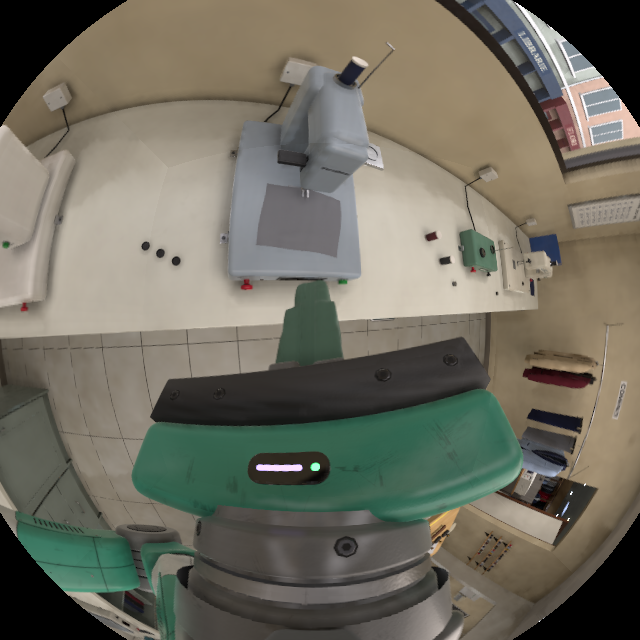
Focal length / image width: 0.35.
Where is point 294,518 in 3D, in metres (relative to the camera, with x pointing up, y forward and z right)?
(-0.036, 0.029, -0.005)

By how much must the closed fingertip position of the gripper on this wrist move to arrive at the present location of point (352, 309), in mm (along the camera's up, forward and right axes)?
(10, 437, 90)

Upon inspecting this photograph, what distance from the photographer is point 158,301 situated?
40.0 cm

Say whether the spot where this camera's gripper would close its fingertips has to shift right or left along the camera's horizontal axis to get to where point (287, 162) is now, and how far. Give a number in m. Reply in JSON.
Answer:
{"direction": "left", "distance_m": 0.048}

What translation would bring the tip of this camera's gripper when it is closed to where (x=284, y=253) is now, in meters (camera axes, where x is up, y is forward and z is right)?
(0.117, 0.285, -0.067)

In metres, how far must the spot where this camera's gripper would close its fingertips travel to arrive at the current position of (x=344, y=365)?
0.093

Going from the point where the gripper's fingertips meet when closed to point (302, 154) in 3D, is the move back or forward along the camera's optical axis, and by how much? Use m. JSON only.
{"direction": "forward", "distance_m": 0.153}

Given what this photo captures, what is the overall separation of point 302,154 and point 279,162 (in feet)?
0.145

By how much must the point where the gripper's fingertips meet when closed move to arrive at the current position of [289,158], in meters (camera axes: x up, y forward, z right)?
(0.243, 0.144, -0.045)

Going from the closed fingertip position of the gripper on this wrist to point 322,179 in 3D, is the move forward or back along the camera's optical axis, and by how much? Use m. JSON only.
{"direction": "forward", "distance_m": 0.170}

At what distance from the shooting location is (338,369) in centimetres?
6.4

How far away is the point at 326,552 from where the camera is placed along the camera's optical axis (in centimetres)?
2.2

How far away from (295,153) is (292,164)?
0.076 feet

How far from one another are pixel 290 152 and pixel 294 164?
2.5 centimetres

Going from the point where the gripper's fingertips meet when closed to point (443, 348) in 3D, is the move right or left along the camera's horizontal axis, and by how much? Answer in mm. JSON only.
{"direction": "right", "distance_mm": 42}

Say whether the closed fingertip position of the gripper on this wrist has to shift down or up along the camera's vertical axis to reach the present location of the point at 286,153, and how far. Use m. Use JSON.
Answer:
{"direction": "up", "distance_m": 0.253}

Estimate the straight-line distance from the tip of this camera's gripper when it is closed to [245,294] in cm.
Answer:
36.7

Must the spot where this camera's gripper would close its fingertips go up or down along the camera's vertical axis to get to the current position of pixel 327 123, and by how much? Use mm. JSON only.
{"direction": "up", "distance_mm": 263}

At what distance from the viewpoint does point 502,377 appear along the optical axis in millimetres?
2094

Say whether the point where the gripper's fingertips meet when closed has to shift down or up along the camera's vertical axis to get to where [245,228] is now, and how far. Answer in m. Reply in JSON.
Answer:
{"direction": "up", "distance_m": 0.163}
